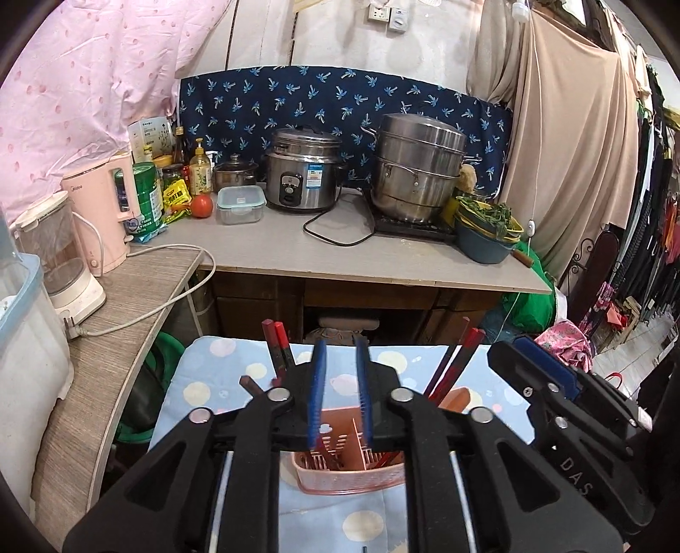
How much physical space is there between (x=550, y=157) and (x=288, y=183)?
1112 millimetres

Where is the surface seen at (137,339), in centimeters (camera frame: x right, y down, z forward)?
(-32.5, 10.0, 31.6)

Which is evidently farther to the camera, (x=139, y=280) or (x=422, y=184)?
(x=422, y=184)

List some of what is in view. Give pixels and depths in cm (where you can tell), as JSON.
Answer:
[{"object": "wooden side shelf", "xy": [109, 340]}, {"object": "pink kettle", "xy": [101, 208]}, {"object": "pink perforated utensil holder", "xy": [348, 468]}, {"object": "counter", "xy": [298, 252], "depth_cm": 64.3}, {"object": "steel steamer pot", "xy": [419, 170], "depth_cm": 66.5}, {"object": "rice cooker", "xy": [302, 174], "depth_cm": 73.9}]

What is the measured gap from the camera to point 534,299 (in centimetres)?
81.7

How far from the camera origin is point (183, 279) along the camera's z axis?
452 millimetres

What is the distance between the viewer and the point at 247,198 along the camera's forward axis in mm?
724

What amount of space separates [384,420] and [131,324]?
455 mm

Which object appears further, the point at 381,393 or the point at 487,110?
the point at 487,110

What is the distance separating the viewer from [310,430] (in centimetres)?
6.7

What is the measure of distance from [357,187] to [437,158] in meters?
0.51

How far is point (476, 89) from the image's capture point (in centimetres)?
86.0

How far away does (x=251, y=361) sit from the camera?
0.41m

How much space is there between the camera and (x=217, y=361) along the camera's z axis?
0.40 m

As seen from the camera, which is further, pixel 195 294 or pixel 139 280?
pixel 195 294

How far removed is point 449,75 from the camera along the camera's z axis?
2.828 feet

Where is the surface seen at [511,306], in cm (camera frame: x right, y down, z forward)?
(67.4, 11.7, 87.2)

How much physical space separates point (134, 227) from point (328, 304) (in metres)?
0.61
